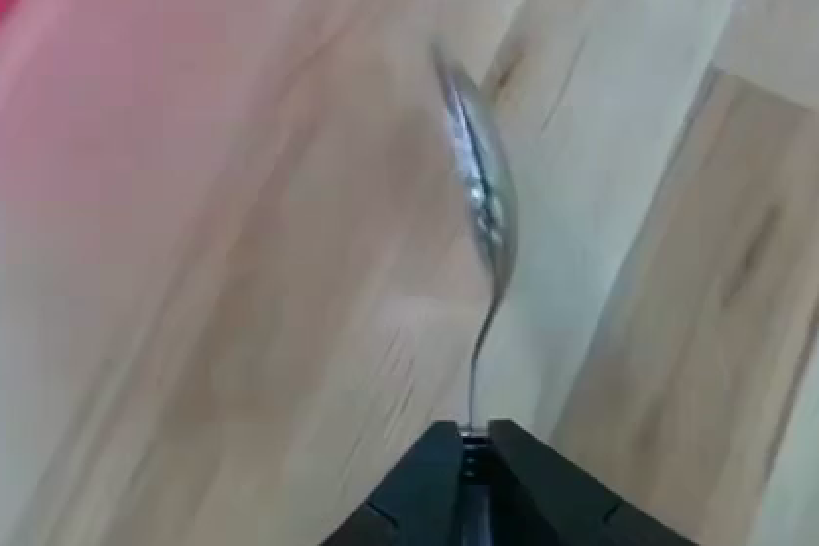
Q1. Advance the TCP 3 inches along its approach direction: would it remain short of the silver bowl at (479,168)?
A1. No.

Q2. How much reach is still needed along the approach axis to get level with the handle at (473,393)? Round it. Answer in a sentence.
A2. The along-axis distance from the fingertips to the handle at (473,393) works out to 0.02 meters.

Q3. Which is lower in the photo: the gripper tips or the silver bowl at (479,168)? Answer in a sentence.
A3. The gripper tips are lower in the photo.

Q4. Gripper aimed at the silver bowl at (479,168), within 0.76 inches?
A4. No.

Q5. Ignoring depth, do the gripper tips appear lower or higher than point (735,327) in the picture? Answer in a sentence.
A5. In the picture, the gripper tips appear lower than point (735,327).

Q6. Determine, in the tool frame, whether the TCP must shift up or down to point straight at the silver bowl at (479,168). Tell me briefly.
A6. You'd move up.

